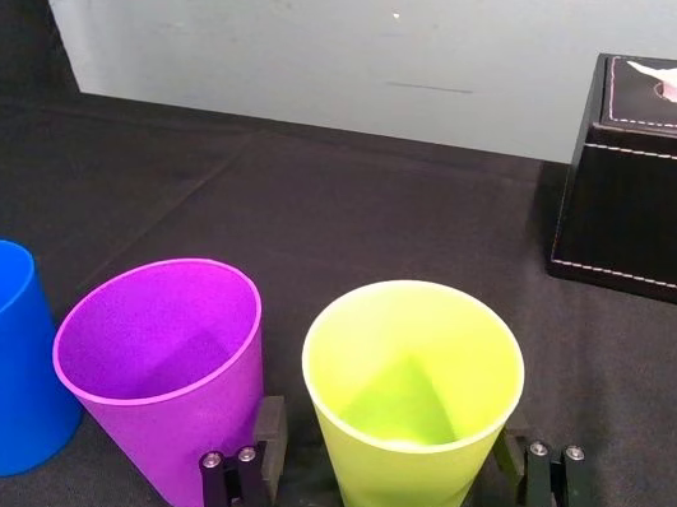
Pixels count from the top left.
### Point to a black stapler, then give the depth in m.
I can't find the black stapler in this picture.

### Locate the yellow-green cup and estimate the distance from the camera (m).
(413, 375), 0.19 m

